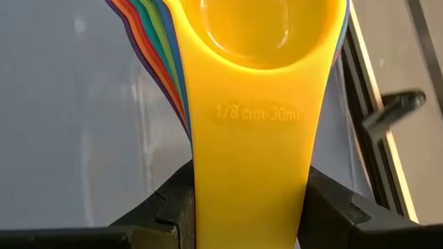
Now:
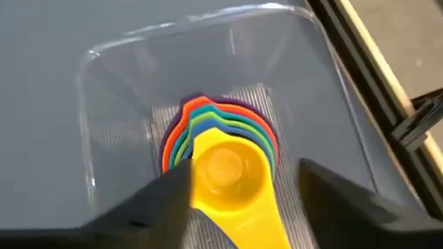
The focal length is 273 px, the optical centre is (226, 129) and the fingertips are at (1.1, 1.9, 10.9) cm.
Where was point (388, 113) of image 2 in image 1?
[362, 104]
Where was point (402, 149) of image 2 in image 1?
[368, 139]
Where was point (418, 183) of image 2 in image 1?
[373, 170]
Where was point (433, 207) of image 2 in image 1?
[380, 192]
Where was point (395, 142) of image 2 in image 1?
[363, 132]
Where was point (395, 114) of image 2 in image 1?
[368, 106]
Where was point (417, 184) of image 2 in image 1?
[372, 171]
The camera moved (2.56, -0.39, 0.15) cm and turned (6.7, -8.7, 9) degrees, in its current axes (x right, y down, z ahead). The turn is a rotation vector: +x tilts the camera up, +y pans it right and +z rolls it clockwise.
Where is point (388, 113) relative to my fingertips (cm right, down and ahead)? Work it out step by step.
Same point in image 1: (362, 104)
Lens distortion: small
Corrected for the turn = (362, 104) rotated by (-6.7, 8.7, -9) degrees = (413, 109)
Parallax in x = 413 − 388 = 25 px
Pixels from centre = 413 − 226 = 187 px
Depth = (focal length × move right − pixels from centre × move ahead) / parallax = (273 × 2.56 − 187 × 0.15) / 25 = (698.88 − 28.05) / 25 = 670.83 / 25 = 26.8 cm
Right of the camera ≈ 16.1 cm
Down from the camera ≈ -1.6 cm
From the fingertips = (right, down, depth) − fingertips = (16.1, -1.6, 26.8) − (1.1, 1.9, 10.9) = (15.0, -3.5, 15.9) cm
Between the fingers? no
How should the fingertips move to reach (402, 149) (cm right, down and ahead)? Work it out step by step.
Same point in image 1: (368, 139)
Lens distortion: small
Corrected for the turn = (368, 139) rotated by (-6.7, 8.7, -9) degrees = (429, 145)
Parallax in x = 429 − 402 = 27 px
Pixels from centre = 429 − 226 = 203 px
Depth = (focal length × move right − pixels from centre × move ahead) / parallax = (273 × 2.56 − 203 × 0.15) / 27 = (698.88 − 30.45) / 27 = 668.43 / 27 = 24.8 cm
Right of the camera ≈ 16.2 cm
Down from the camera ≈ 1.9 cm
From the fingertips = (right, down, depth) − fingertips = (16.2, 1.9, 24.8) − (1.1, 1.9, 10.9) = (15.1, 0.0, 13.9) cm
Between the fingers? no
